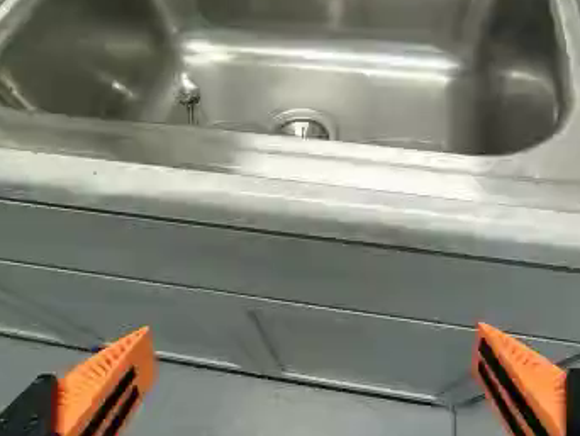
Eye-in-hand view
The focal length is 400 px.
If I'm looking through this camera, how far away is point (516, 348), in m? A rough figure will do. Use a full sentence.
The distance between the lens and point (516, 348) is 0.15 m.

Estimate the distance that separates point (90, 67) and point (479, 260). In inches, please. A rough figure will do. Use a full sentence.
The direct distance between point (90, 67) and point (479, 260) works out to 20 in.

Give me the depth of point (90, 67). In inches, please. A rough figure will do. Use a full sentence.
Seen from the camera, point (90, 67) lies at a depth of 21 in.

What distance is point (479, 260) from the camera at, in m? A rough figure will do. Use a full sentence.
Along the camera's viewing axis, point (479, 260) is 0.29 m out.

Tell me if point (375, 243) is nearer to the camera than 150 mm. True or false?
false

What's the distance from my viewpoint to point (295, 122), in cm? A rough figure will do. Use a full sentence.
The camera is separated from point (295, 122) by 63 cm.

